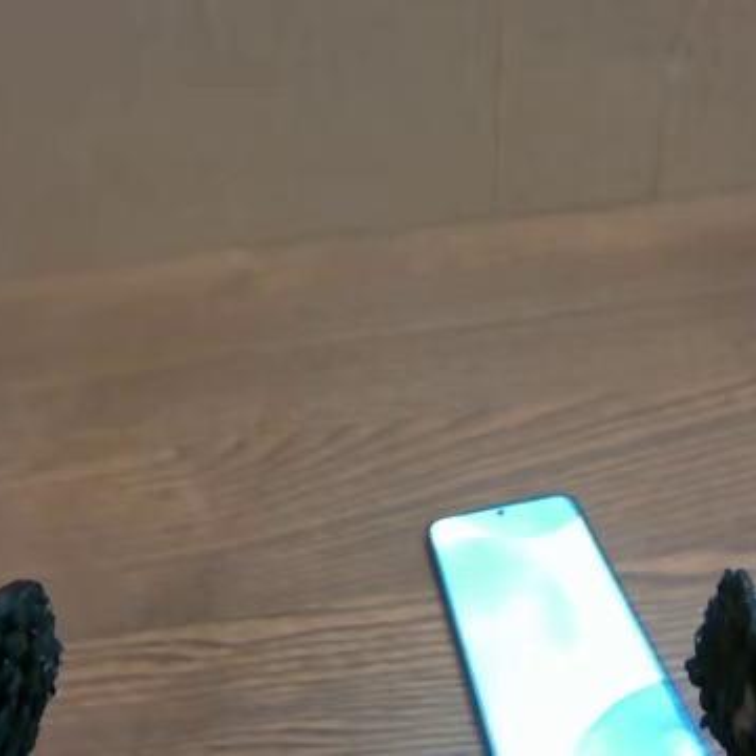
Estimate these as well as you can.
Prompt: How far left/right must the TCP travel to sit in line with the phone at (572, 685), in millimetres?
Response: From here, 71 millimetres to the right.

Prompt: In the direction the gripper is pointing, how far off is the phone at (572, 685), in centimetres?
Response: The phone at (572, 685): 11.4 centimetres.

